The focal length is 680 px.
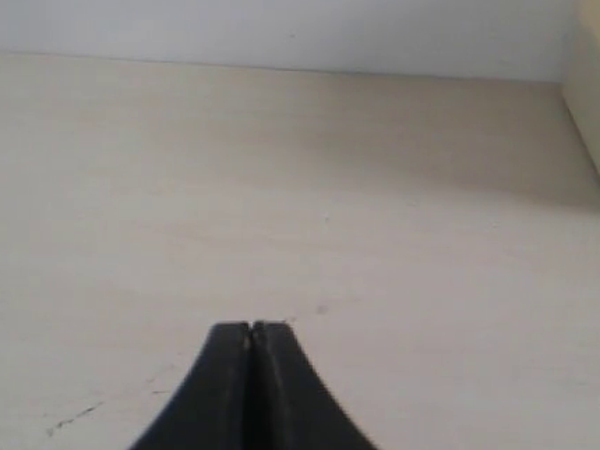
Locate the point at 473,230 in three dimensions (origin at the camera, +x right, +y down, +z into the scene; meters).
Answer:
(0.117, 0.003, 0.477)

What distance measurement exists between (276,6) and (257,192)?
23.6 cm

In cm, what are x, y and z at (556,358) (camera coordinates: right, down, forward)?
(13.6, 7.1, 38.5)

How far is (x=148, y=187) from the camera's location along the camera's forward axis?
50.2cm

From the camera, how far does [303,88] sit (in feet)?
2.147

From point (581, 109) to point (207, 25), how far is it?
13.62 inches

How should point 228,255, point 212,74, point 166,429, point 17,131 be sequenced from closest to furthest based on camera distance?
point 166,429 → point 228,255 → point 17,131 → point 212,74

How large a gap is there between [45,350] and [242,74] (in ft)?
1.267

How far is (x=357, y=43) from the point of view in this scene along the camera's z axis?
2.197ft

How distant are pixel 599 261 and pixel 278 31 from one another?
0.363 metres

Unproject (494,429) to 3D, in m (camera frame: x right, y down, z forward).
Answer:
(0.092, 0.098, 0.345)

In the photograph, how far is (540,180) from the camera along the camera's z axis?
536mm

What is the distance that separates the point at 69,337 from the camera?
37.6 cm

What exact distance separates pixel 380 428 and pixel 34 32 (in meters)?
0.539

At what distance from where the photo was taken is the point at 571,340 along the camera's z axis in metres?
0.398

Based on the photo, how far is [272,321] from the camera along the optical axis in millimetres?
395

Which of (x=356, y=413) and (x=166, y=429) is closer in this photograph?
(x=166, y=429)

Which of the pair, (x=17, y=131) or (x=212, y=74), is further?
(x=212, y=74)

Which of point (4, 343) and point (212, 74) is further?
point (212, 74)

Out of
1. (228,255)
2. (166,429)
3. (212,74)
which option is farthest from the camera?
(212,74)

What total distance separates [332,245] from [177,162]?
0.506 ft

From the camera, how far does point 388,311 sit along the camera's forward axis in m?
0.407

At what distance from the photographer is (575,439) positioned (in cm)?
34.3
